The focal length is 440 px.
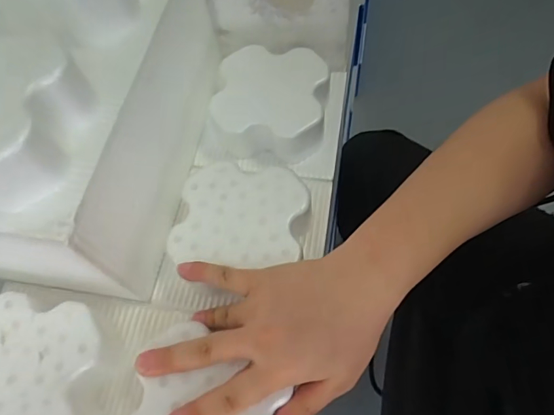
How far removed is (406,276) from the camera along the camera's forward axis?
0.332 m

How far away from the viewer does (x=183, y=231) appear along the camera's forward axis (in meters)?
0.382

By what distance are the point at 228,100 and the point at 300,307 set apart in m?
0.228

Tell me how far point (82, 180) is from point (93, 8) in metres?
0.136

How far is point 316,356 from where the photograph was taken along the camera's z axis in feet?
1.006

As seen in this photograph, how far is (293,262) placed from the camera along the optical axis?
0.353 meters

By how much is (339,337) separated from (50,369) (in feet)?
0.717

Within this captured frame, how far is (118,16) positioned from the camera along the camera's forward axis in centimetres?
34.0

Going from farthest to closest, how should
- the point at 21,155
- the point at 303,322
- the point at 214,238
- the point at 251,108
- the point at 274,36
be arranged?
1. the point at 274,36
2. the point at 251,108
3. the point at 214,238
4. the point at 303,322
5. the point at 21,155

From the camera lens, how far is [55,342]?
345 millimetres

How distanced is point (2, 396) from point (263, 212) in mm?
239

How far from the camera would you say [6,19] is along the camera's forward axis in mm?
336

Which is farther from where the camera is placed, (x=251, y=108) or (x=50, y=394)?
(x=251, y=108)

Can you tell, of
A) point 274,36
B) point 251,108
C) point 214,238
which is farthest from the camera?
point 274,36

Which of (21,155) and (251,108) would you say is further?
(251,108)

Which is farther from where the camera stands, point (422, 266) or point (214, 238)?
point (214, 238)

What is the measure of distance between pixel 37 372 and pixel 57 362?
0.051 feet

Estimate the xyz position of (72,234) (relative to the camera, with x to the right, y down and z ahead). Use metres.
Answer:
(-0.129, 0.017, 0.279)

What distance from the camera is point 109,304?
410 millimetres

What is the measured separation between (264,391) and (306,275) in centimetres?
8.6

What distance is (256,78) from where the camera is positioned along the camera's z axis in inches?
17.70

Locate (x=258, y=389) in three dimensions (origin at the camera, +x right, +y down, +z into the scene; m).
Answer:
(-0.012, 0.125, 0.306)

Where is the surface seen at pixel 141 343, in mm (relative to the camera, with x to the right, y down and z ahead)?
(-118, 119, 388)
